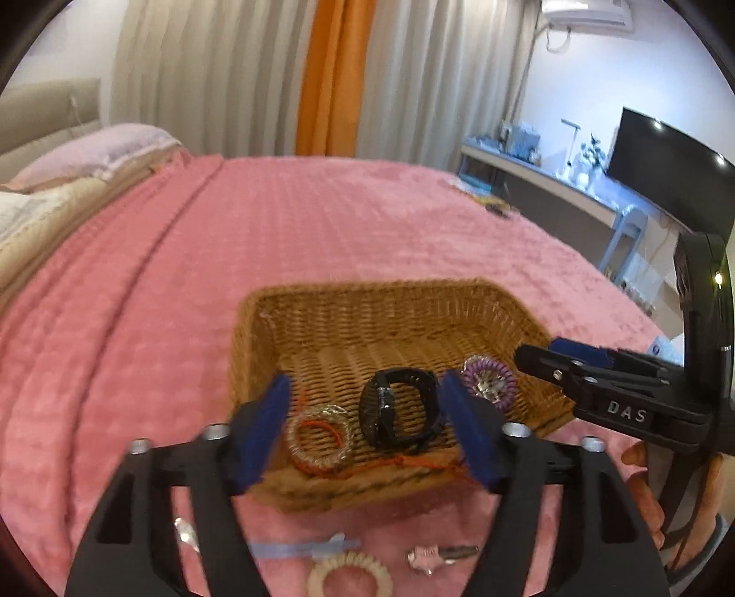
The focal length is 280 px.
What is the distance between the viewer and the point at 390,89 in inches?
60.04

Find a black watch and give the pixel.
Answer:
[397,408]

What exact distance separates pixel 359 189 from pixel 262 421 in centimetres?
77.6

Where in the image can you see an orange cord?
(319,436)

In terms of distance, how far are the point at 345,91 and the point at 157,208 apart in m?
1.551

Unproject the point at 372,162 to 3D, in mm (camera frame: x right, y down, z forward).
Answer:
(23, -664, 1204)

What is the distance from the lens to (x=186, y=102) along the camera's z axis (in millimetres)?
1157

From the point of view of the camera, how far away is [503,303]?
30.2 centimetres

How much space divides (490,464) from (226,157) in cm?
198.4

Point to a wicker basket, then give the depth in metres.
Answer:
[367,302], 0.277 metres

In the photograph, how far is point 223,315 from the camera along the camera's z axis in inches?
11.51

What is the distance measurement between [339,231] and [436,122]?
184.1 cm

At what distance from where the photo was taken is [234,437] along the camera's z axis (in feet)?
0.244

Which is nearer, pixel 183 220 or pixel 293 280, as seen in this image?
pixel 293 280

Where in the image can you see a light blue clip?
[302, 546]

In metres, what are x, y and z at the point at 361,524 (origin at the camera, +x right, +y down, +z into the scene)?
(-0.004, 0.151, 0.152)

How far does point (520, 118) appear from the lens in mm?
1780

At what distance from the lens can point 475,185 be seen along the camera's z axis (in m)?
1.730

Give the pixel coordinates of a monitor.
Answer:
[665, 169]

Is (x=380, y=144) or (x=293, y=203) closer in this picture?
(x=293, y=203)

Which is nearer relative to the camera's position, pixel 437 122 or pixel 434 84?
pixel 434 84

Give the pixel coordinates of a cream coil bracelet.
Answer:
(348,573)

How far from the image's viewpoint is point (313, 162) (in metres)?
1.071
